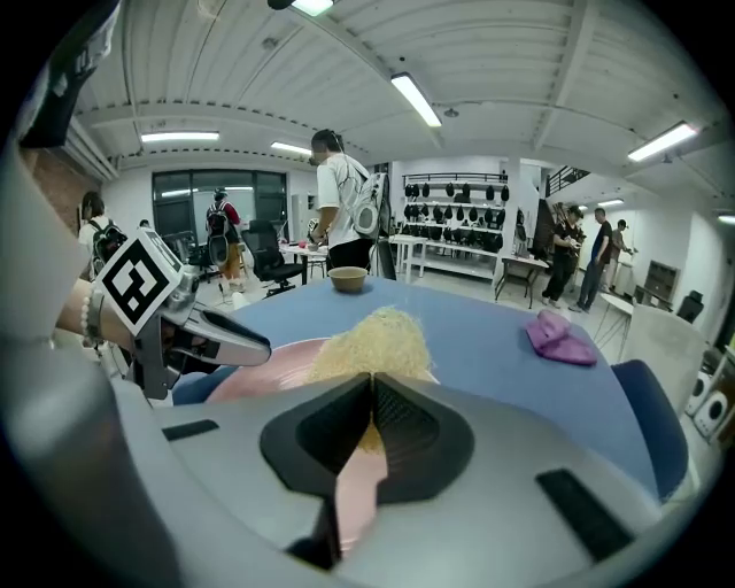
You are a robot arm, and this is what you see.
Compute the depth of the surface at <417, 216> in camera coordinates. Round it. Depth: 322 cm.
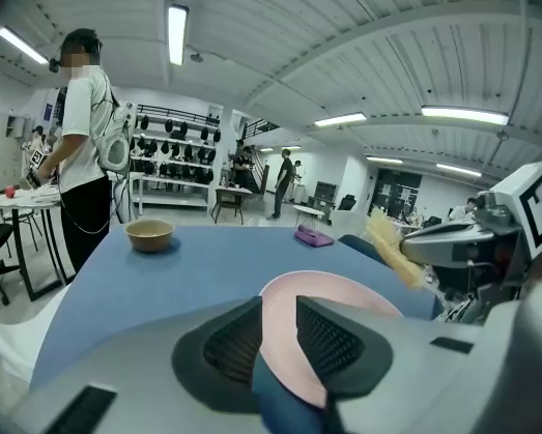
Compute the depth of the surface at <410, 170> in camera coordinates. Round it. Depth: 379 cm.
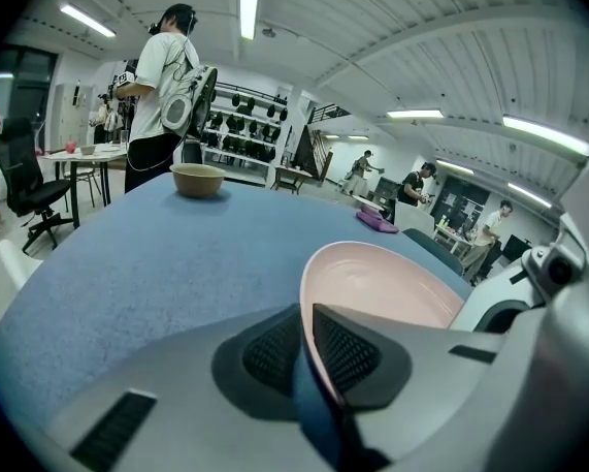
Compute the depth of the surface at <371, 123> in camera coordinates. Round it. Depth: 306 cm.
